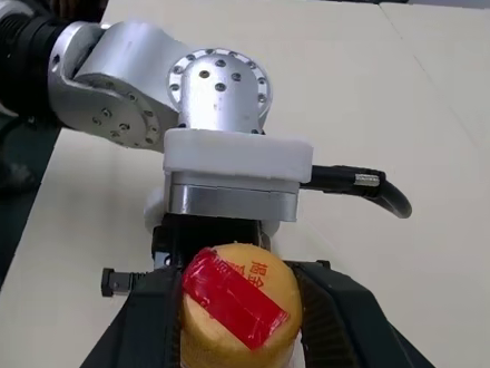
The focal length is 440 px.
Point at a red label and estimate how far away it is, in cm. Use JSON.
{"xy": [233, 298], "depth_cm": 8.9}
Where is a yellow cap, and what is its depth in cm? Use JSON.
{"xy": [215, 356], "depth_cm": 8.8}
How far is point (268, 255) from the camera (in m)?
0.098
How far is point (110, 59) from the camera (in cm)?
21.9
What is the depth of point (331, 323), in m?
0.076
